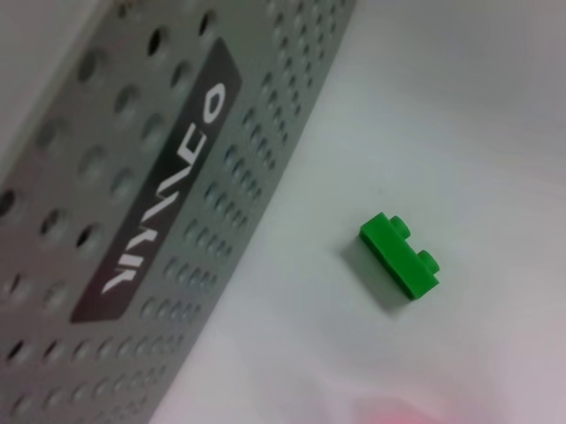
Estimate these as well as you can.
* **pixel column 454, row 331 depth value:** 0.193 m
* **pixel column 233, row 139 depth value:** 0.129 m
* **pixel column 462, row 389 depth value:** 0.189 m
* **pixel column 163, row 305 depth value:** 0.136 m
* **pixel column 103, row 283 depth value:** 0.099 m
* **pixel column 457, row 249 depth value:** 0.199 m
* **pixel column 136, row 261 camera depth:** 0.108 m
* **est. distance pixel column 462, row 389 to pixel column 457, row 249:** 0.049 m
